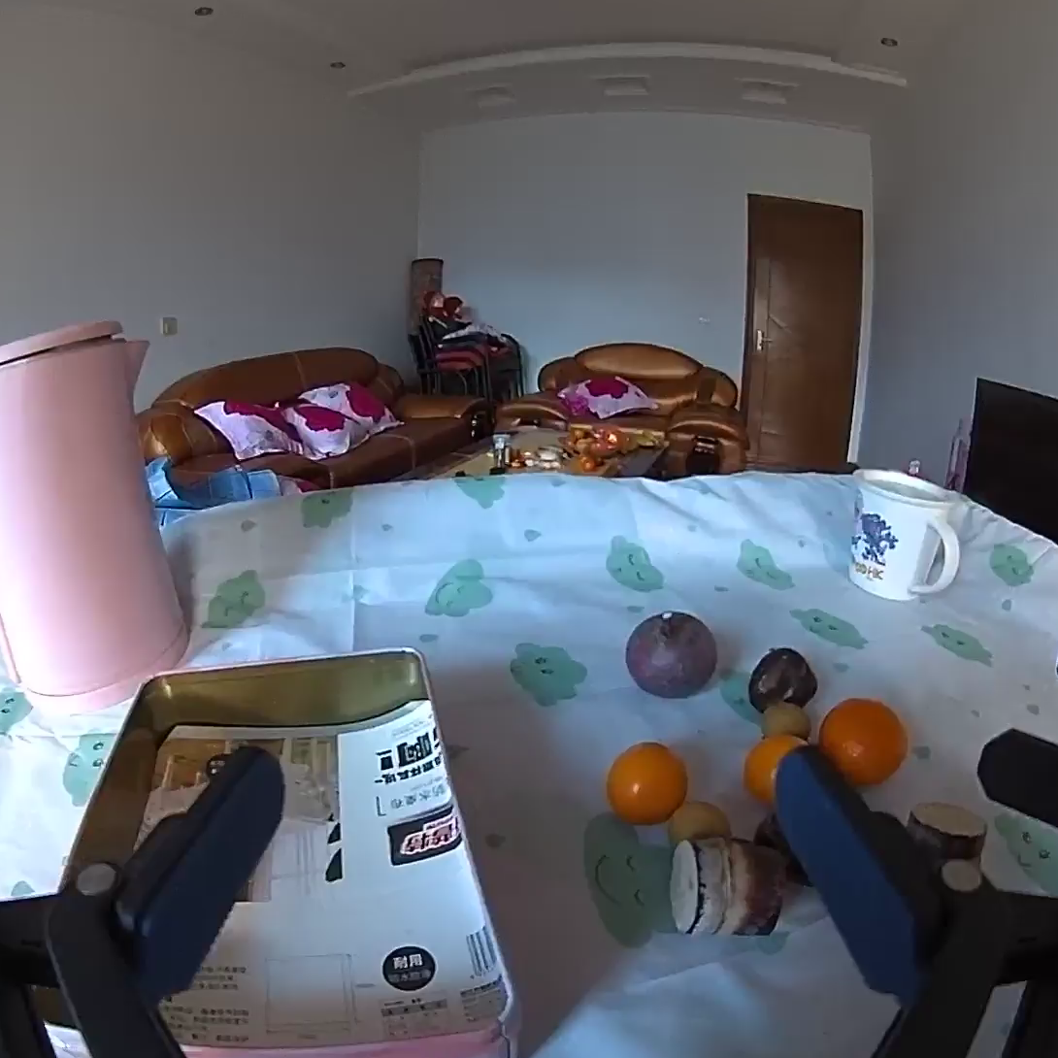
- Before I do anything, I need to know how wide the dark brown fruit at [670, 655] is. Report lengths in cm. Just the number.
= 5.2
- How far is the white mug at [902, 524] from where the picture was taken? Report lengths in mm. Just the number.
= 421
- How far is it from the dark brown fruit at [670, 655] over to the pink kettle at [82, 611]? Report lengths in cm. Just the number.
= 34.7
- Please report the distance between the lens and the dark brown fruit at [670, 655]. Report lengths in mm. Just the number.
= 313
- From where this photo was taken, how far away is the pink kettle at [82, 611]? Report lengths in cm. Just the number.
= 28.5
